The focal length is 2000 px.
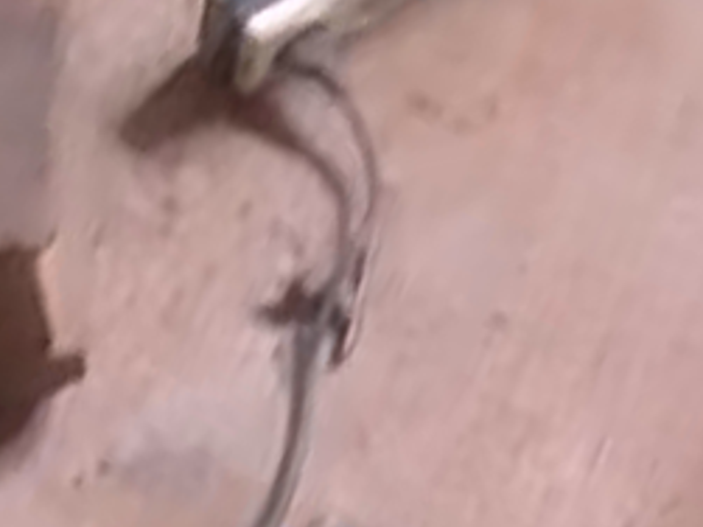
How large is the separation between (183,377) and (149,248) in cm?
6.6

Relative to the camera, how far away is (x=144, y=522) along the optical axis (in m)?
0.844

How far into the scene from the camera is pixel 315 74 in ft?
3.140

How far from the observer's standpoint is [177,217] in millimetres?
923

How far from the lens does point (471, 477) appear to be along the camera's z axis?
865mm

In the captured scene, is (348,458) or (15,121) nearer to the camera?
(15,121)

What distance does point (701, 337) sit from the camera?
90.9 cm

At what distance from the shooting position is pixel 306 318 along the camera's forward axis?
35.03 inches

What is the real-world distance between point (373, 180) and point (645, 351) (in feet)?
0.492

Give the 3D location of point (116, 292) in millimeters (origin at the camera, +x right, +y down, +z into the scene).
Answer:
(-105, 13, 898)

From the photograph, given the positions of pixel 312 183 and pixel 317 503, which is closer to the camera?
pixel 317 503

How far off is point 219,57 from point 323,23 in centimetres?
5.4

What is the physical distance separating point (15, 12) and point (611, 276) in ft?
0.989

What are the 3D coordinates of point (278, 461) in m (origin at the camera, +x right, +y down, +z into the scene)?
(-0.031, 0.084, 0.862)

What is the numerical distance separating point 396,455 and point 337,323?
6.6 centimetres

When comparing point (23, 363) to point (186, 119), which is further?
point (186, 119)

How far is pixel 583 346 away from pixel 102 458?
221mm

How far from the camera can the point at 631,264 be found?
928 mm

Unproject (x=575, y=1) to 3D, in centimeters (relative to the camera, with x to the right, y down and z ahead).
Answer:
(11.4, -13.3, 101.1)

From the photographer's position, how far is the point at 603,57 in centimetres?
99.4

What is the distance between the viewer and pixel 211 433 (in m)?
0.869
